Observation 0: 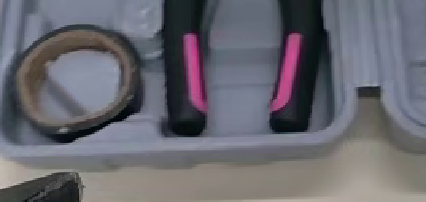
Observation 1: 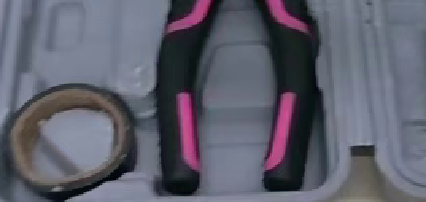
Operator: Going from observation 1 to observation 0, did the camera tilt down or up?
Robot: down
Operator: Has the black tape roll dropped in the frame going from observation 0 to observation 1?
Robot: yes
